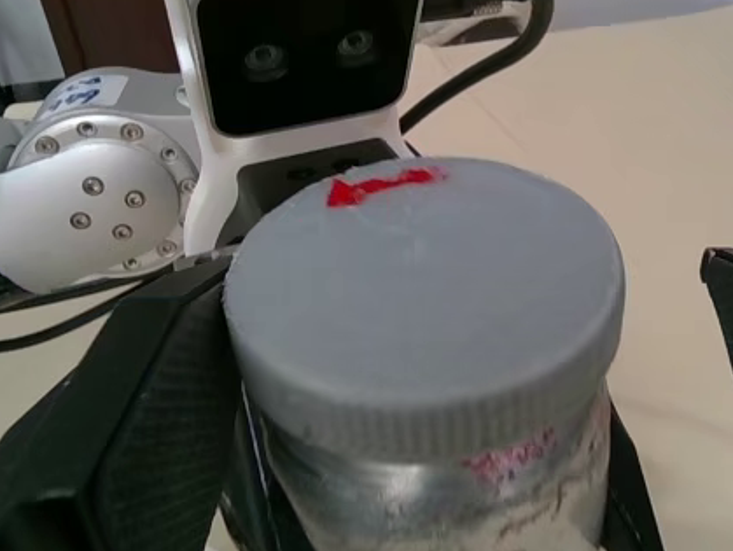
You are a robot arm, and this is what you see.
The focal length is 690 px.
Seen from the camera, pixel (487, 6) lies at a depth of 0.148 meters.
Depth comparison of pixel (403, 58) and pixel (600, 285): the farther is pixel (403, 58).
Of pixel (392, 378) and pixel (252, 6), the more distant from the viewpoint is pixel (252, 6).
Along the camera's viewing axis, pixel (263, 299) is 0.085 meters out.
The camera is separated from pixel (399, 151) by 0.162 meters.
